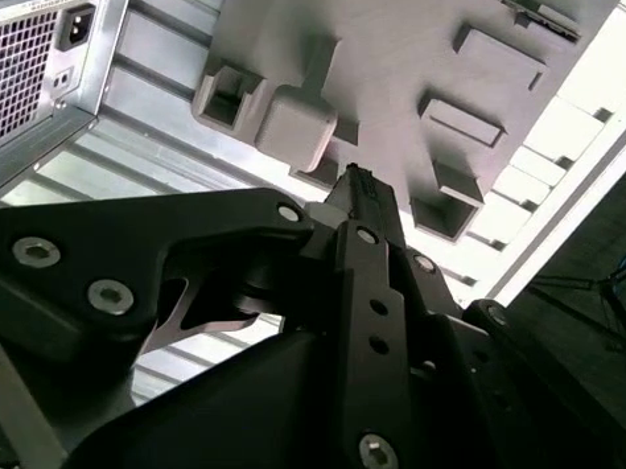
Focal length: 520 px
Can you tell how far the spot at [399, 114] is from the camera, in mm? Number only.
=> 352
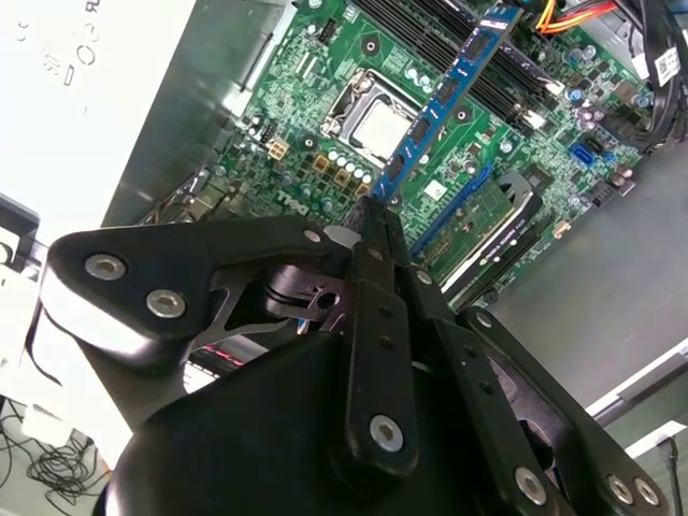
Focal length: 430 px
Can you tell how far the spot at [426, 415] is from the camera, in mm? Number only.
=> 81
